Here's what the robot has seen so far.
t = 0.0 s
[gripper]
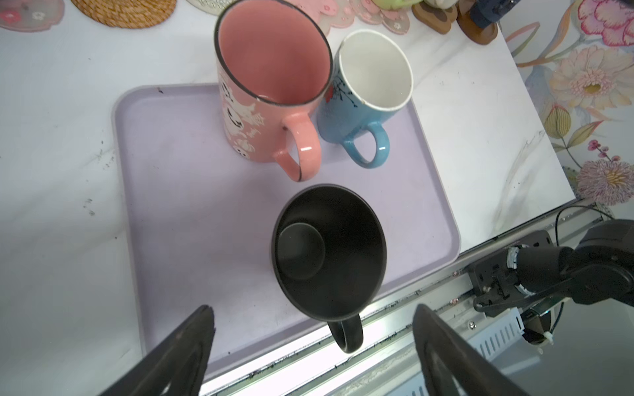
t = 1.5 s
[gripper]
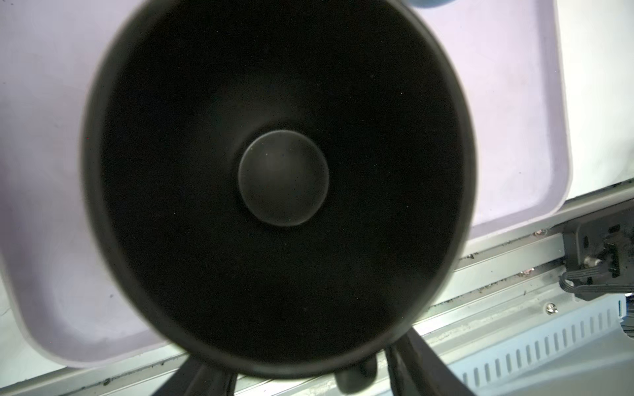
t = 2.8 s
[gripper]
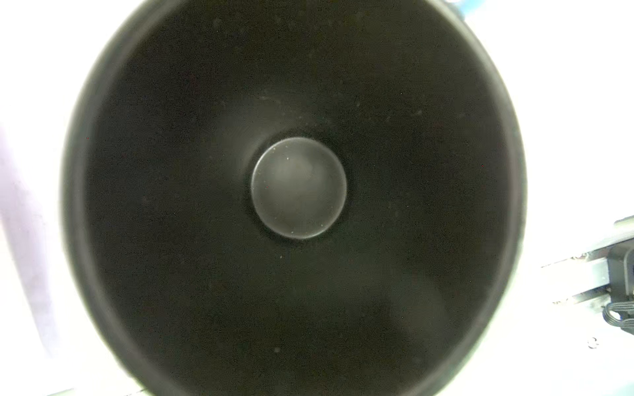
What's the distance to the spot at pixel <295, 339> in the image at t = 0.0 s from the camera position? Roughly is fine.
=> approx. 0.23m
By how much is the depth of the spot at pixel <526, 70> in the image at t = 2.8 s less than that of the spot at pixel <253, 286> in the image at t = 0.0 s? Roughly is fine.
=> 0.07m
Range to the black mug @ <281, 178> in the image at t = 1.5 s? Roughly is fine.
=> approx. 0.14m
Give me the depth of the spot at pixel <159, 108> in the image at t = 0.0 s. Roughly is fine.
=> approx. 0.24m
